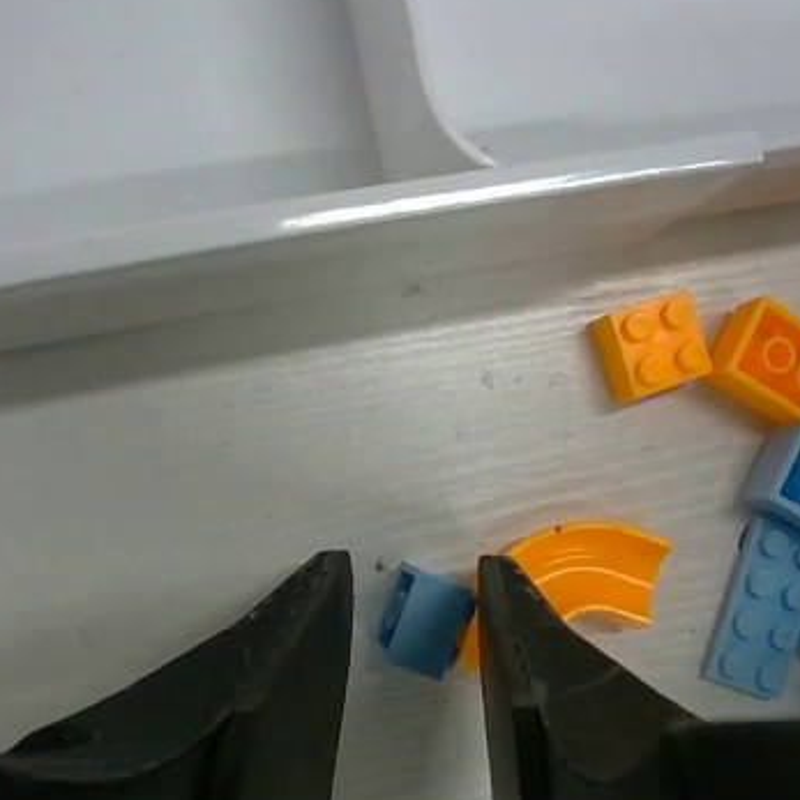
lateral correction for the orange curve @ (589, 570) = right
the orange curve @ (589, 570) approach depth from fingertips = 0.6 cm
